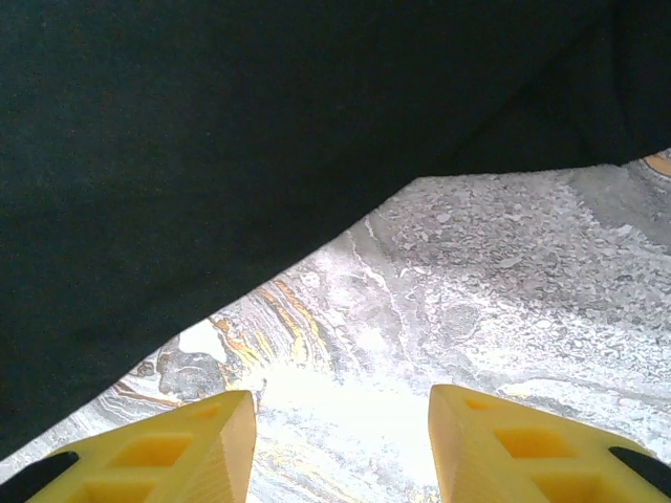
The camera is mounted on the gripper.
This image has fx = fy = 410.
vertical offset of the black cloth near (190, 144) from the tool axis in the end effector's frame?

0.046 m up

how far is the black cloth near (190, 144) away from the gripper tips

approximately 0.100 m

